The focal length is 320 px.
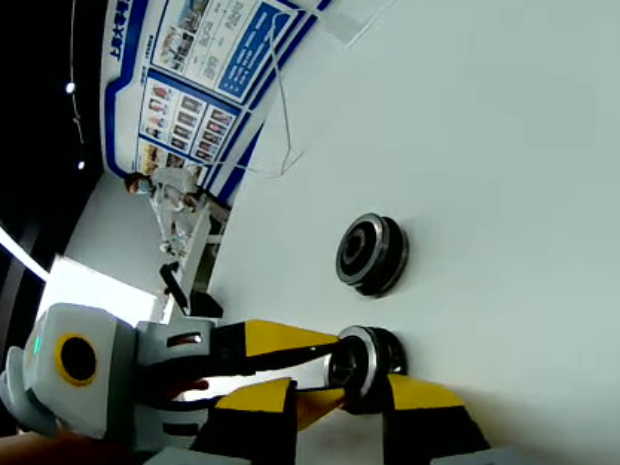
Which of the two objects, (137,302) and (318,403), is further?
(137,302)

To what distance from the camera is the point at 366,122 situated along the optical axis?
274 mm

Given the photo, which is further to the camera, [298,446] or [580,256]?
[298,446]

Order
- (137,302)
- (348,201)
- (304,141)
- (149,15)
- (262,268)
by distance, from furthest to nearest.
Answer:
(137,302) > (149,15) > (304,141) > (262,268) > (348,201)

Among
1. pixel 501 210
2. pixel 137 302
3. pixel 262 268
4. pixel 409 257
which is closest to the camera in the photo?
pixel 501 210

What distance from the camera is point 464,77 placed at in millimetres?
166

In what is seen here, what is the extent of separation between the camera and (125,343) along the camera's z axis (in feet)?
0.503

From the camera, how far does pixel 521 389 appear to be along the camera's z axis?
0.255 ft

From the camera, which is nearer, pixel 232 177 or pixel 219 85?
pixel 219 85

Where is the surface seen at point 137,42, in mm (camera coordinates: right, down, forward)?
(-1578, -1666, 2114)

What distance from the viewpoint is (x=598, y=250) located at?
0.229 ft

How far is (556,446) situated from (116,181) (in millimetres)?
4826

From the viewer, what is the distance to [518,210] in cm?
10.7

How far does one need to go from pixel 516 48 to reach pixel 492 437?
19.4 cm

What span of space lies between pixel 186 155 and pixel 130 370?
3.696m

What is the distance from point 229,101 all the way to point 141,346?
9.591ft

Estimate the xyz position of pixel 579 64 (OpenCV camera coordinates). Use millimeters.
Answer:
(121, -79, 89)

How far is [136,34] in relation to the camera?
2038 mm

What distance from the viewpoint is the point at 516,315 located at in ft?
0.301

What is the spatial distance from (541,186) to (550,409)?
84mm

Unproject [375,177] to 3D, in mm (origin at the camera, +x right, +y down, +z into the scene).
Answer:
(47, -40, 222)

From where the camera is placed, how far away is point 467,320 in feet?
0.364

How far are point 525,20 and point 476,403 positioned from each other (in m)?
0.210
